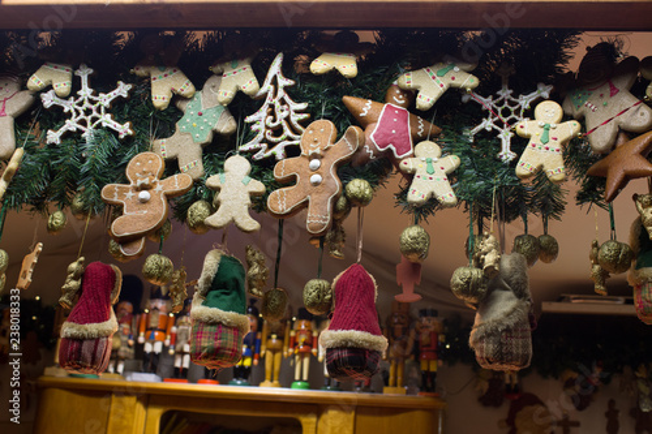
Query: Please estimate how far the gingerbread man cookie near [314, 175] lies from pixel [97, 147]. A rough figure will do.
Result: 26 cm
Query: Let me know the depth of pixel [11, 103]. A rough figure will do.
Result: 117 cm
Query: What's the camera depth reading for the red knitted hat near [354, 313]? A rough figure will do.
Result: 99 cm
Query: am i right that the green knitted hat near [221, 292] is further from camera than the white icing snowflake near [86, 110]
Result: No
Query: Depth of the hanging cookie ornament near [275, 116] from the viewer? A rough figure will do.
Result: 110 cm
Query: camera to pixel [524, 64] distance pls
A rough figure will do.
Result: 109 cm
